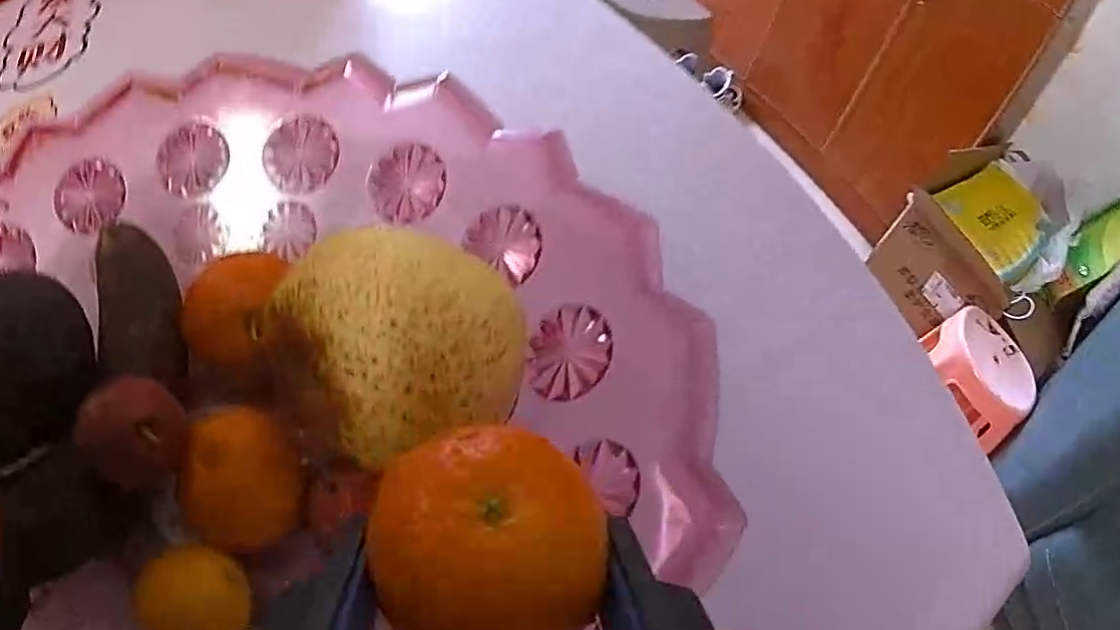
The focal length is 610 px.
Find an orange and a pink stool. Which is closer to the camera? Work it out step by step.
Orange: pixel (486, 531), depth ~ 9.3 cm
Pink stool: pixel (972, 349), depth ~ 89.2 cm
Compare the depths: 9.3 < 89.2
Closer: orange
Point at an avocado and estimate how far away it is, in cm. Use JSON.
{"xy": [2, 367], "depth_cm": 12.7}
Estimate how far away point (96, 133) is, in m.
0.182
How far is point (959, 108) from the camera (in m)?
1.039
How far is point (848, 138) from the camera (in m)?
1.372
